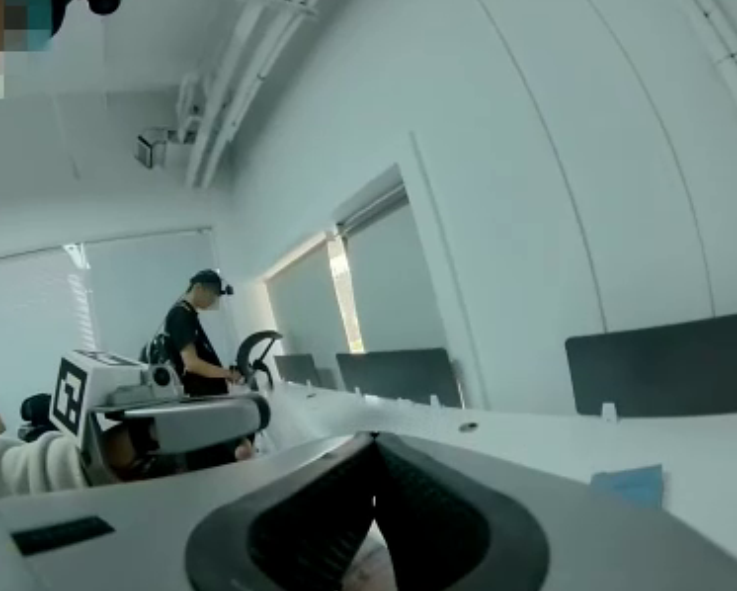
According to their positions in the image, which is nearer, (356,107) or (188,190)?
(356,107)

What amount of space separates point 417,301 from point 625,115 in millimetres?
1179

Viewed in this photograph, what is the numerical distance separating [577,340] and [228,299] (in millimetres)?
2874

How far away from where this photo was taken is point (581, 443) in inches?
24.79

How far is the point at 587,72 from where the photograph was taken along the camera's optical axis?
2.012 ft

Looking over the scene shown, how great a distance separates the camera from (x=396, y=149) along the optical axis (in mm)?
1183

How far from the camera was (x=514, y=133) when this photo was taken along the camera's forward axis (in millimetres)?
830

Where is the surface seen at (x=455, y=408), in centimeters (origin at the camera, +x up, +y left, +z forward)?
(-44.4, -34.0, 111.1)

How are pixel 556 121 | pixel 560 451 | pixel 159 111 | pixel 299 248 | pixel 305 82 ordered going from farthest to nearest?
pixel 159 111, pixel 299 248, pixel 305 82, pixel 556 121, pixel 560 451

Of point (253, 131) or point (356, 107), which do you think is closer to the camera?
point (356, 107)

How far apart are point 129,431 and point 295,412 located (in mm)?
1612

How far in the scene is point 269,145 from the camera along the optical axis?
2138 millimetres

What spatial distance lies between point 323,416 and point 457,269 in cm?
98.9

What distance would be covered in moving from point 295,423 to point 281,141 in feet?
6.149

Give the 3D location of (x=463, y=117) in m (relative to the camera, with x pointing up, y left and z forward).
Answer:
(0.641, -0.342, 0.949)

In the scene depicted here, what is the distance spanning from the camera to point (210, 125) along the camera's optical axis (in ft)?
6.371

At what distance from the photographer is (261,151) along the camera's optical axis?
7.443 ft

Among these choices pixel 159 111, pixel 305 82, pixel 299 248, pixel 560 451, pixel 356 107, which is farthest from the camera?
pixel 159 111

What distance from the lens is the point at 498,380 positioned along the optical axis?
1046mm

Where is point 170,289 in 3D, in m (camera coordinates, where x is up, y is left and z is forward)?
(0.046, 1.856, 2.517)

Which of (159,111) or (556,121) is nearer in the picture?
(556,121)

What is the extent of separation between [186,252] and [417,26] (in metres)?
2.697

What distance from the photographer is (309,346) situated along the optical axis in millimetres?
2545
